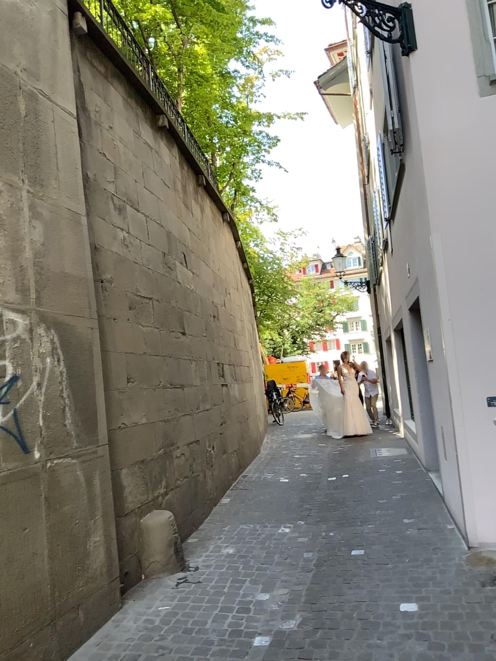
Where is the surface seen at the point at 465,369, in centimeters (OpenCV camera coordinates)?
(161, 30, 411)

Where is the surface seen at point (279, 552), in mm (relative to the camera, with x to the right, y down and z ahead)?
(250, 1870, 4605)

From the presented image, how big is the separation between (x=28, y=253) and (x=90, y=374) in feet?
3.09

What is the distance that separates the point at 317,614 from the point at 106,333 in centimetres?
246

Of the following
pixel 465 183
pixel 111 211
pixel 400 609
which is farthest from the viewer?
pixel 111 211

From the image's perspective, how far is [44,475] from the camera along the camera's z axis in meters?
3.17

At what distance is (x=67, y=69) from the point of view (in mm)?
4078

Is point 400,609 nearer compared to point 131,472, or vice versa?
point 400,609

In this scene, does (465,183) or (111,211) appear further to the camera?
(111,211)

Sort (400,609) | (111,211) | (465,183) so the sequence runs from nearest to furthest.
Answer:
(400,609) < (465,183) < (111,211)

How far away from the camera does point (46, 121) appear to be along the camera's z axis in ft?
12.1

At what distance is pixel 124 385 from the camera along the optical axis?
4445 millimetres

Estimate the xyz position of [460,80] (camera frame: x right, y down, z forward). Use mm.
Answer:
(1688, -1990, 4418)

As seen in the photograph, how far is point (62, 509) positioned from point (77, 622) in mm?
694

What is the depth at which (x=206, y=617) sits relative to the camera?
3574 millimetres

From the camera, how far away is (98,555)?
363 centimetres

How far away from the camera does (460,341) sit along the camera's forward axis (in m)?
4.18

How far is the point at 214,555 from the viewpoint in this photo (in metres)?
4.69

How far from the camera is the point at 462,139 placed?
14.5ft

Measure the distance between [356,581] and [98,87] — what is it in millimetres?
4603

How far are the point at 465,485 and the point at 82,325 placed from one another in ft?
9.75

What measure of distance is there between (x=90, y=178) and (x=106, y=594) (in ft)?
10.1
